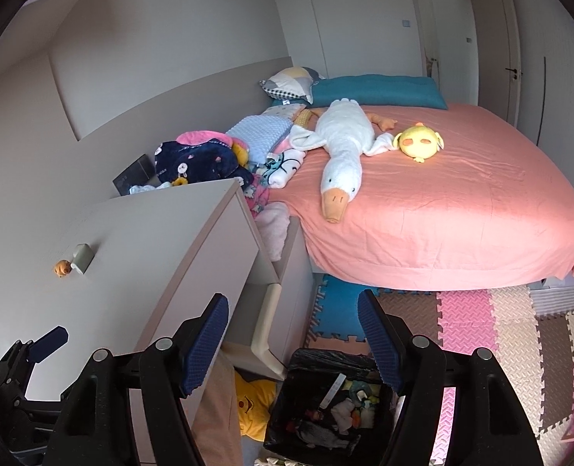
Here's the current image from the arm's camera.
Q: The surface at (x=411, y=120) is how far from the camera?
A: 118.2cm
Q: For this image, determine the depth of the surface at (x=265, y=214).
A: 75.5cm
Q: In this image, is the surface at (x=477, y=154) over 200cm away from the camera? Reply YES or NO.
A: NO
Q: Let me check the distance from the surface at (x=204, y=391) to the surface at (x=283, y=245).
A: 47.5cm
